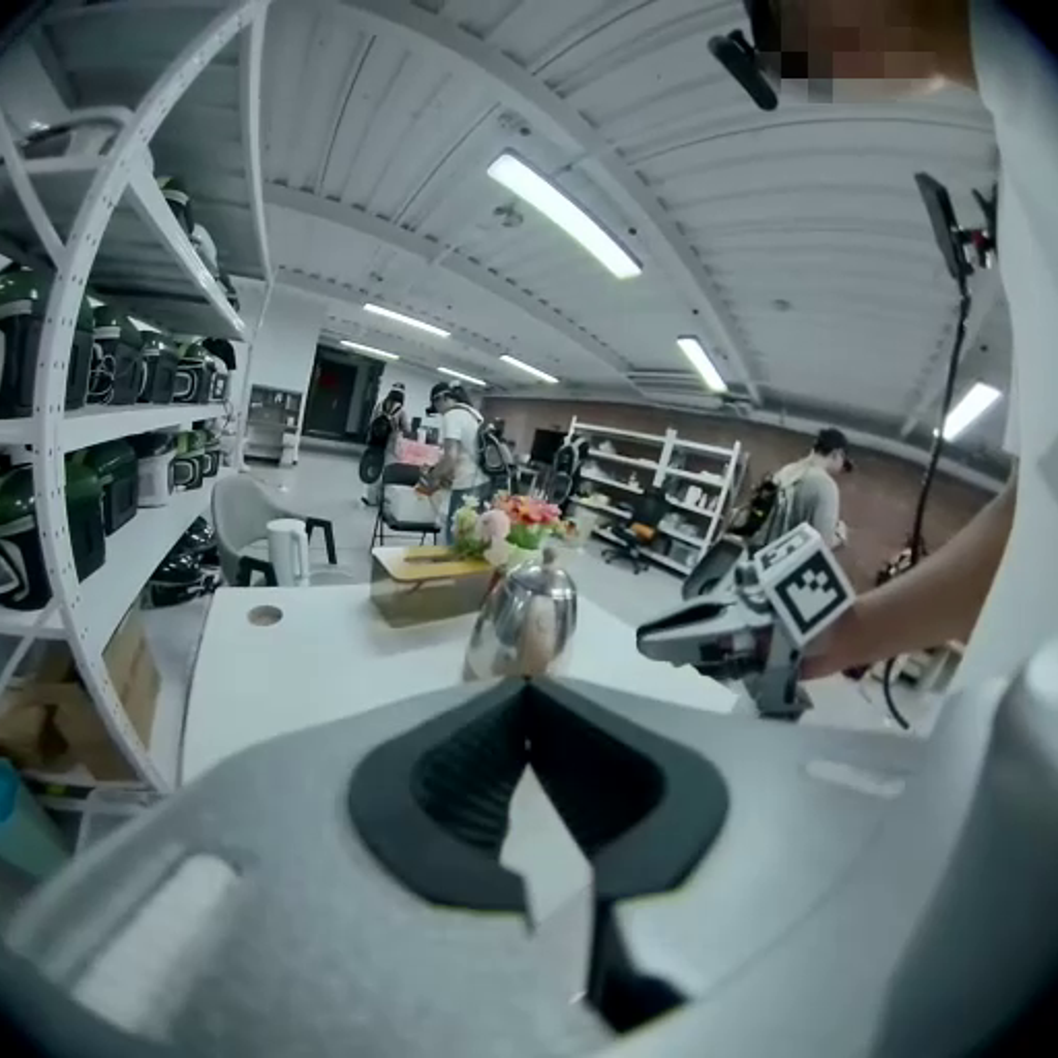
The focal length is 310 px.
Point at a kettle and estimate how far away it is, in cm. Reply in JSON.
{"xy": [519, 614], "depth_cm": 38.1}
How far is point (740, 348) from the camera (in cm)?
254.6
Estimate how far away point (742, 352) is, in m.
2.608
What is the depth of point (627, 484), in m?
4.712
